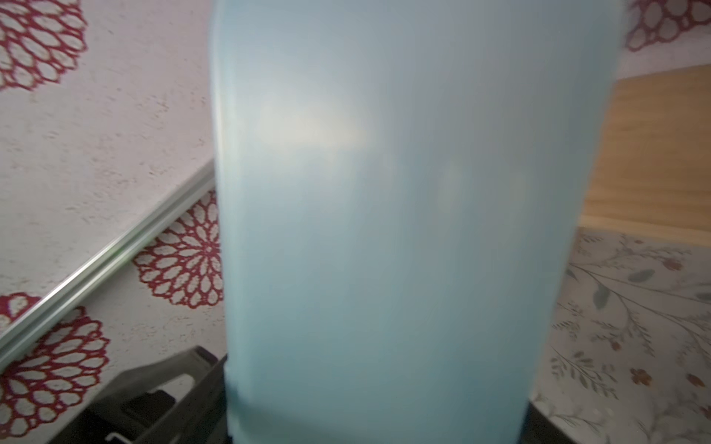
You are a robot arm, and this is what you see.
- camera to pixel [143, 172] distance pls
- ~378 millimeters.
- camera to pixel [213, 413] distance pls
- ~60 millimeters.
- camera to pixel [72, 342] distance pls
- ~371 millimeters.
